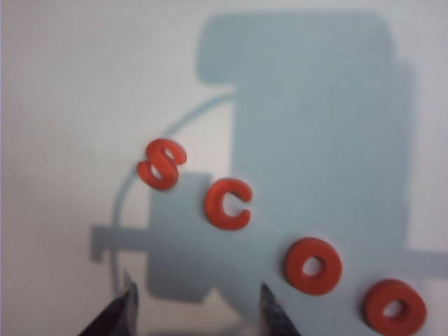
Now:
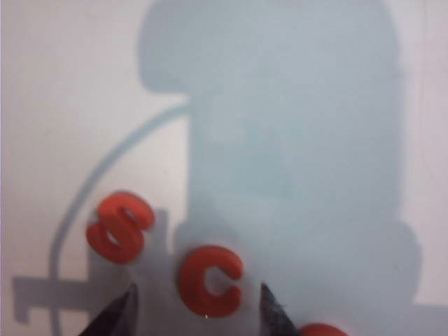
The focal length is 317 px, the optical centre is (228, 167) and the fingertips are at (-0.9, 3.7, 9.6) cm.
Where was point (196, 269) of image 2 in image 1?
[217, 194]
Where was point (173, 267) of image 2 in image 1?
[200, 194]
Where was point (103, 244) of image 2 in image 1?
[148, 176]
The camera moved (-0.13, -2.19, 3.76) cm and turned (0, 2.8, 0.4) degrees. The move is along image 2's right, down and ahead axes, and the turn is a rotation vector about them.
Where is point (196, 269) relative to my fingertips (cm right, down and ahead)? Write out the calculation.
In image 1: (217, 194)
Lens distortion: small
With the camera's turn undone = (217, 194) rotated by (0, -2.8, -0.4) degrees = (202, 194)
Disparity in y = 194 - 269 = -75 px
Pixels from centre = 194 - 167 = 27 px
Depth = (focal length × move down - pixels from centre × move ahead) / disparity = (317 × (-2.19) - 27 × 3.76) / (-75) = (-694.23 - 101.52) / (-75) = -795.75 / (-75) = 10.6 cm
Right of the camera = (x - centre x) × depth / focal length = (196 - 228) × 10.6 / 317 = -1.1 cm
Down from the camera = (y - centre y) × depth / focal length = (269 - 167) × 10.6 / 317 = 3.4 cm
From the fingertips = (right, down, depth) - fingertips = (-1.1, 3.4, 10.6) - (-0.9, 3.7, 9.6) = (-0.2, -0.3, 1.0) cm
If I closed now, would that point be between the fingertips? maybe
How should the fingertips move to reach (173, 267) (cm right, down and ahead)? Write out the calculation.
In image 1: (200, 194)
Lens distortion: small
With the camera's turn undone = (200, 194) rotated by (0, -2.8, -0.4) degrees = (184, 194)
Disparity in y = 194 - 267 = -73 px
Pixels from centre = 194 - 167 = 27 px
Depth = (focal length × move down - pixels from centre × move ahead) / disparity = (317 × (-2.19) - 27 × 3.76) / (-73) = (-694.23 - 101.52) / (-73) = -795.75 / (-73) = 10.9 cm
Right of the camera = (x - centre x) × depth / focal length = (173 - 228) × 10.9 / 317 = -1.9 cm
Down from the camera = (y - centre y) × depth / focal length = (267 - 167) × 10.9 / 317 = 3.4 cm
From the fingertips = (right, down, depth) - fingertips = (-1.9, 3.4, 10.9) - (-0.9, 3.7, 9.6) = (-1.0, -0.3, 1.3) cm
If I closed now, would that point be between the fingertips? maybe
